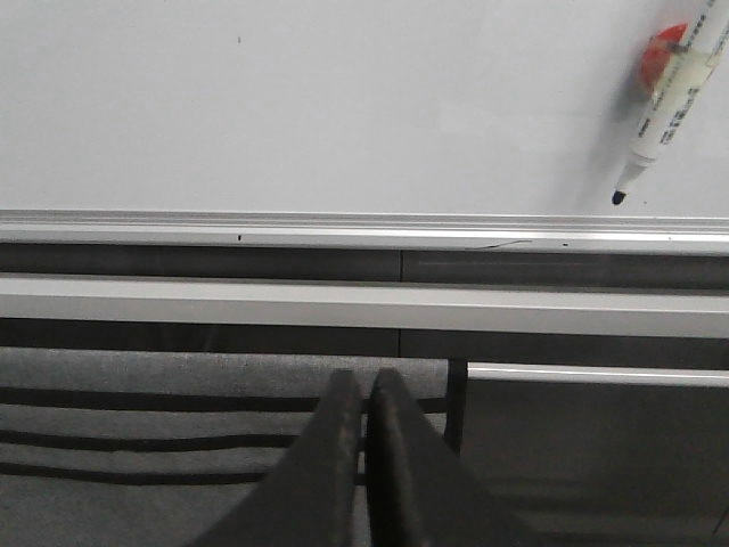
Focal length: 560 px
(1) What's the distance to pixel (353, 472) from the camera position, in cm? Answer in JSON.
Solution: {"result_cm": 7.9}
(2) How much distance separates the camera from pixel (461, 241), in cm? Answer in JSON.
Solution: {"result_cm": 28.8}
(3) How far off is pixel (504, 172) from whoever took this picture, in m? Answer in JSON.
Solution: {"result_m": 0.274}
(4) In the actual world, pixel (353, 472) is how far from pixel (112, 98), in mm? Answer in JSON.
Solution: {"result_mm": 236}
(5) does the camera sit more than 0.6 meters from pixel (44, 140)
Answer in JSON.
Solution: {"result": false}
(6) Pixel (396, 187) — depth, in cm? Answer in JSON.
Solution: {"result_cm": 28.1}
